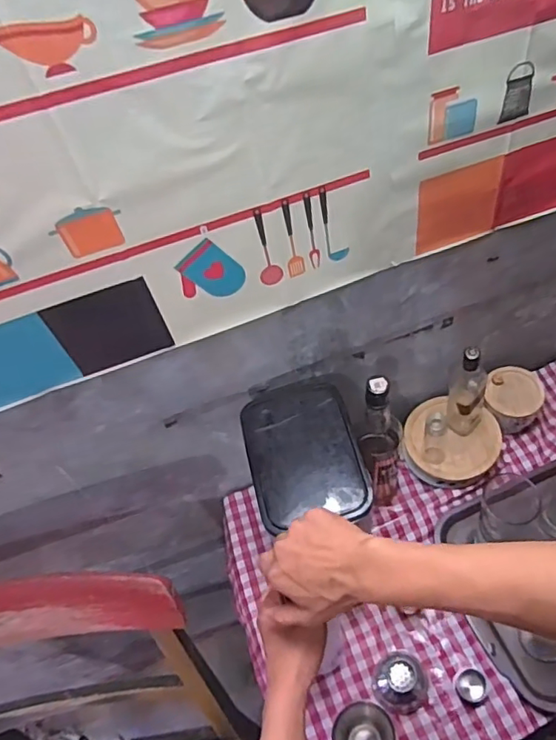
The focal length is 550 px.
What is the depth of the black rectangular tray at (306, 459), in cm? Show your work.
Endpoints: (315, 382), (347, 521)
Real span ≈ 17.8 cm
Span in the image = sqrt((347 - 315)^2 + (521 - 382)^2) = 143 px
Depth = focal length * real span / span in the image = 550 * 17.8 / 143 = 68.5 cm
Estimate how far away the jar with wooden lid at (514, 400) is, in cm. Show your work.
Endpoints: (514, 366), (514, 434)
Real span ≈ 11.7 cm
Span in the image = 434 - 366 = 68 px
Depth = focal length * real span / span in the image = 550 * 11.7 / 68 = 94.6 cm
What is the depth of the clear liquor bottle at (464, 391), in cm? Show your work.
Endpoints: (473, 347), (460, 435)
Real span ≈ 13.5 cm
Span in the image = sqrt((473 - 460)^2 + (435 - 347)^2) = 89 px
Depth = focal length * real span / span in the image = 550 * 13.5 / 89 = 83.4 cm
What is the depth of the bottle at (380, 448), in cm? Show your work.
Endpoints: (383, 375), (375, 504)
Real span ≈ 18.6 cm
Span in the image = sqrt((383 - 375)^2 + (504 - 375)^2) = 129 px
Depth = focal length * real span / span in the image = 550 * 18.6 / 129 = 79.3 cm
